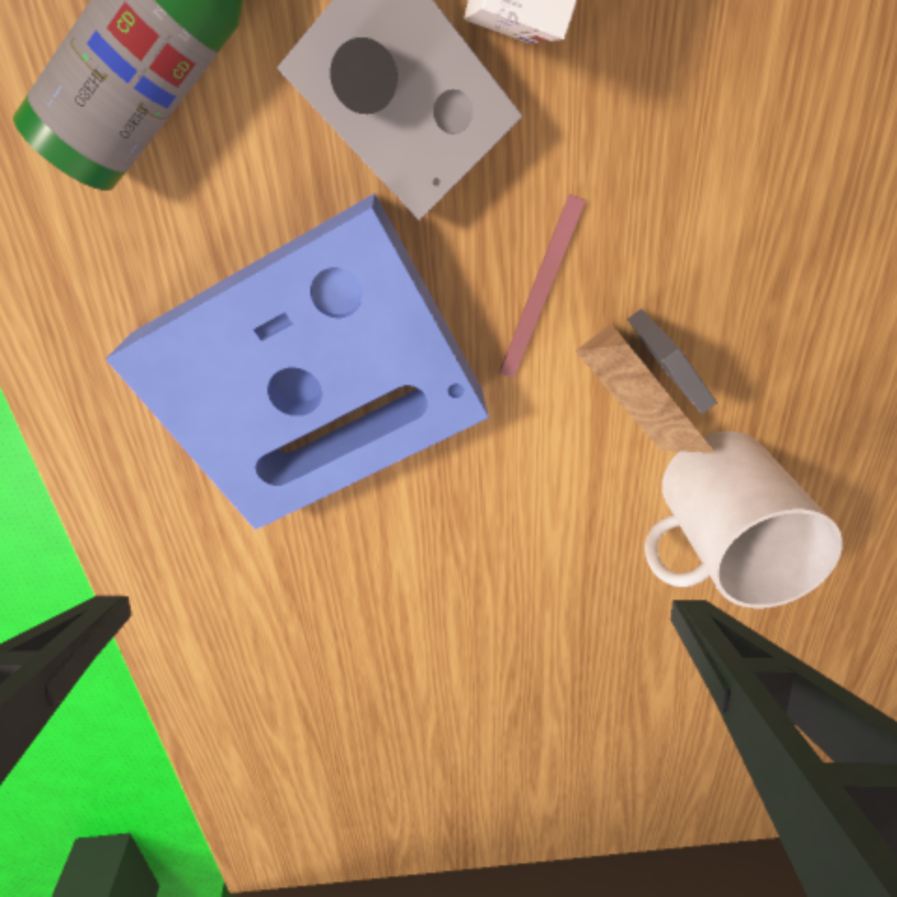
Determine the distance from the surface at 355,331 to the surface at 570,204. Approx. 164 mm.
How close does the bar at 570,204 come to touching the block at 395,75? Approx. 62 mm.
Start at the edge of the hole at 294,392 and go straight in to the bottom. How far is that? Approx. 22 mm.
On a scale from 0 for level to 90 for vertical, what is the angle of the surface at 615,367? Approx. 53 deg.
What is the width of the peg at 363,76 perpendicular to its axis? Approx. 35 mm.
